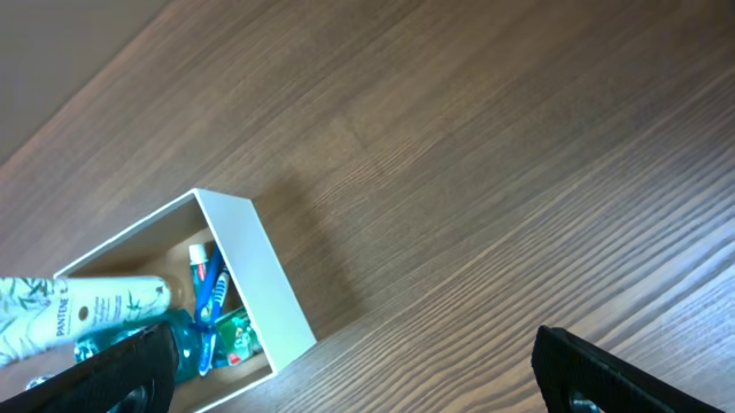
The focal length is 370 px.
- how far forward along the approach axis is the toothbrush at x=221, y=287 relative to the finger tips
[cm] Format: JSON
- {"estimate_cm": 27.1}
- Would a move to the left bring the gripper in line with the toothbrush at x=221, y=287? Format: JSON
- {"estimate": true}
